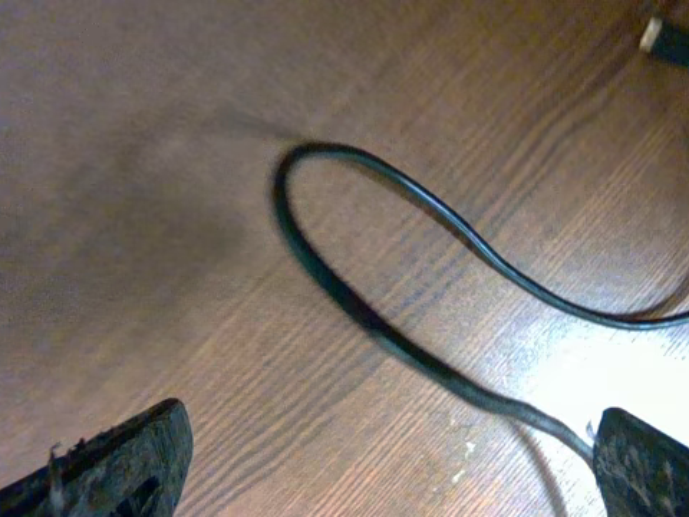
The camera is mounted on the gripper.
Camera-to-small plug at (669, 42) range, in cm? Just the number.
23.0
How much do the fingers need to go left or right to get in line with the small plug at (669, 42), in cm? Just the number. Use signs: + is right.
13.5
Compute the up-down displacement of the small plug at (669, 42) from the gripper's pointing axis in the tool frame. Report lengths in cm. Just the number. Use signs: + is down.
-7.3
